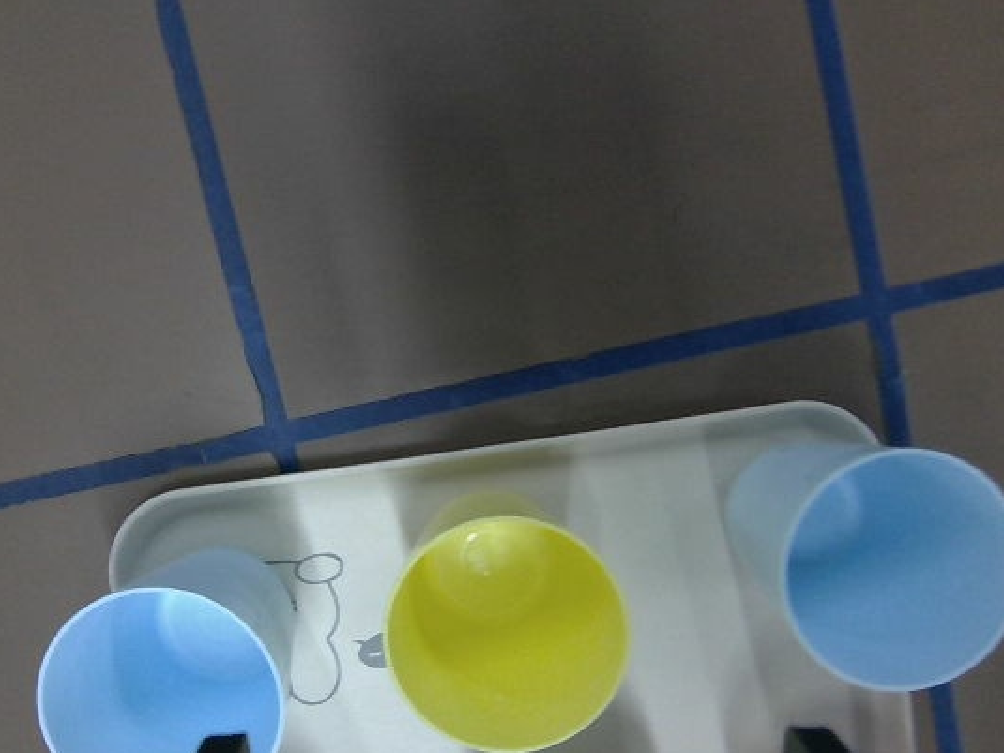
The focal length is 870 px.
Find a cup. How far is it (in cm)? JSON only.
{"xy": [886, 551], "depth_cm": 31.2}
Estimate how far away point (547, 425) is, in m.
0.34
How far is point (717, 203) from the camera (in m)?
0.33
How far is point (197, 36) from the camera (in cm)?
32.1
